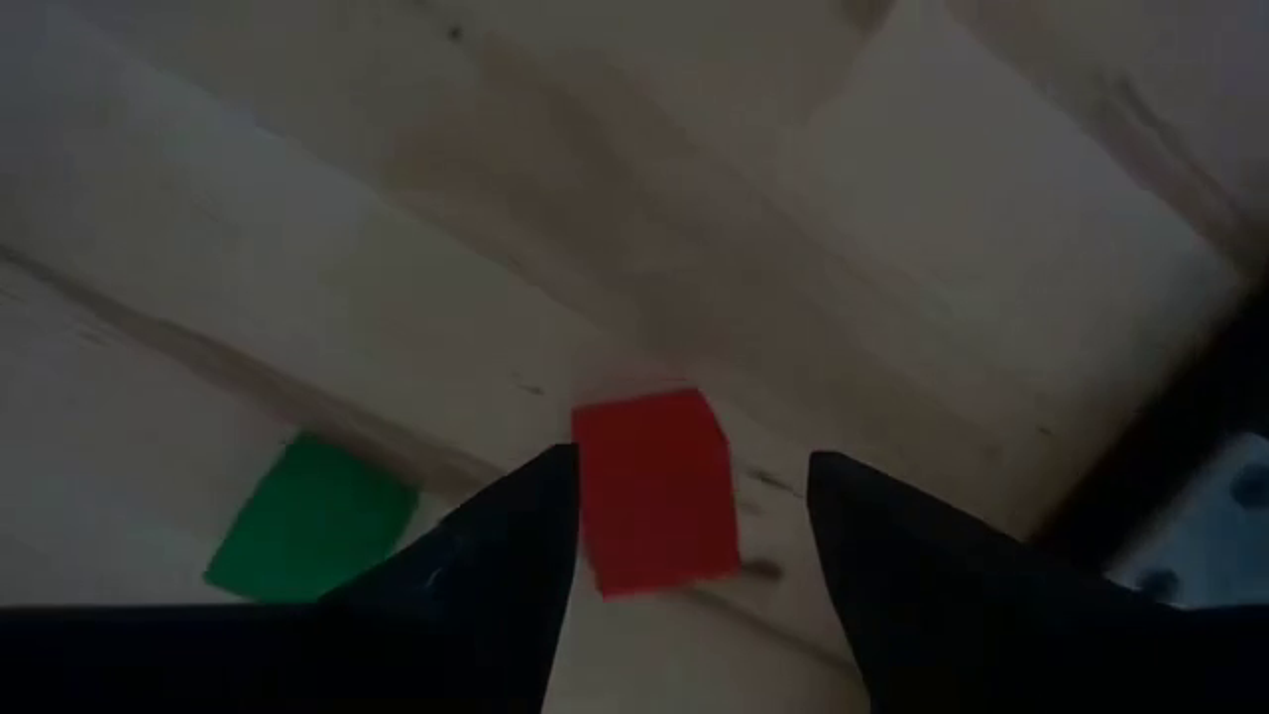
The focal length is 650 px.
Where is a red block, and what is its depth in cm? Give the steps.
Position in the image: (659, 508)
Edge pixels: (643, 397), (667, 588)
Apparent size = √((667 - 643)² + (588 - 397)²) = 193 px
Actual size ≈ 4.1 cm
Distance = focal length × actual size / apparent size = 650 × 4.1 / 193 = 13.8 cm
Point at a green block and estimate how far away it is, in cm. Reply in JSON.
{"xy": [324, 516], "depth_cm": 13.5}
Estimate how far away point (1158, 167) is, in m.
0.145
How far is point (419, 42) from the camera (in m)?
0.122
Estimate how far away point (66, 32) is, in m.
0.115
